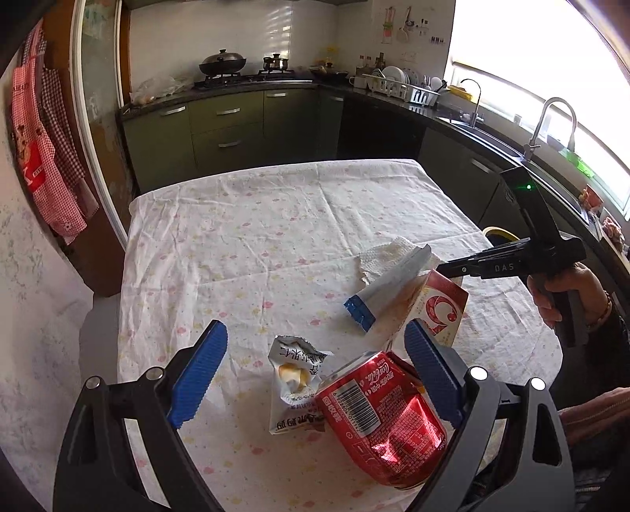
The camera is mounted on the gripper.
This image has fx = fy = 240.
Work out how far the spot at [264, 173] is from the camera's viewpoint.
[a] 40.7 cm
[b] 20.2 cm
a
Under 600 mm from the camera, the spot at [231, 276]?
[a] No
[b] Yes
b
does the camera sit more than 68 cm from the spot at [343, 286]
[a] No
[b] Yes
a
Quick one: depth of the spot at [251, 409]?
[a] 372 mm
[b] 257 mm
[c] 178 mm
c
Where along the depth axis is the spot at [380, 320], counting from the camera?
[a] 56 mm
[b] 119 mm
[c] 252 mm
c
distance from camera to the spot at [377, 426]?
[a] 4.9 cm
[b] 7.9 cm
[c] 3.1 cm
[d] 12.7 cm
d
